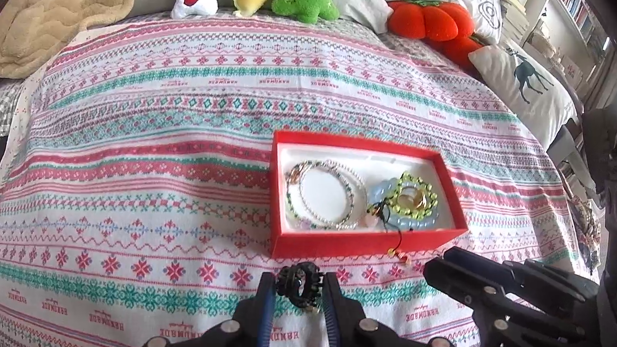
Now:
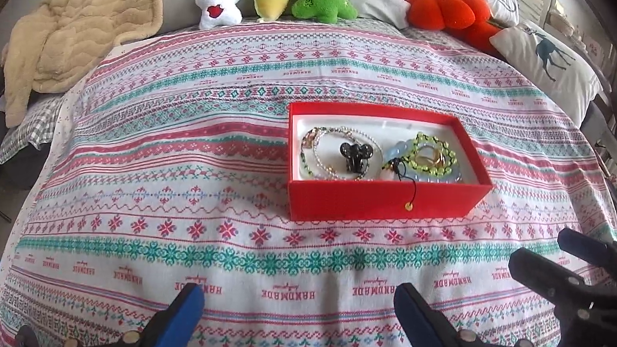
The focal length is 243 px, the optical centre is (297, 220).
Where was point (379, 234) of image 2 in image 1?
[357, 273]
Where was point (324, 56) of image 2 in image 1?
[305, 64]
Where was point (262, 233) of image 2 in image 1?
[244, 274]
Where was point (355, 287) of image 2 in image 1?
hidden
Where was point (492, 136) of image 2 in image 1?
[464, 162]
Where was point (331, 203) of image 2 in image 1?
[317, 248]
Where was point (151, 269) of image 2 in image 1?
[131, 315]
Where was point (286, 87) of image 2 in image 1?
[264, 100]
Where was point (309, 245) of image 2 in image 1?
hidden
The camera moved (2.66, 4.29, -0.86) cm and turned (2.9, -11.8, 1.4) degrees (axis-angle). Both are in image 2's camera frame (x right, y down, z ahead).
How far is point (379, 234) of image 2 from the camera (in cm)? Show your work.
Match in image 1: (357, 273)
Lens distortion: small
With the camera's turn undone = (357, 273) rotated by (-2.9, 11.8, -1.4) degrees = (417, 289)
Parallax in y = 289 − 234 = 55 px
Pixels from centre = 289 − 220 = 69 px
Depth = (focal length × move down − pixels from centre × move ahead) / parallax = (243 × 4.29 − 69 × (-0.86)) / 55 = (1042.47 − (-59.34)) / 55 = 1101.81 / 55 = 20.0 cm
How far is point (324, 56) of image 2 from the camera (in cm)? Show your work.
Match in image 1: (305, 64)
Lens distortion: too large to triangulate
Depth ≈ 32.3 cm
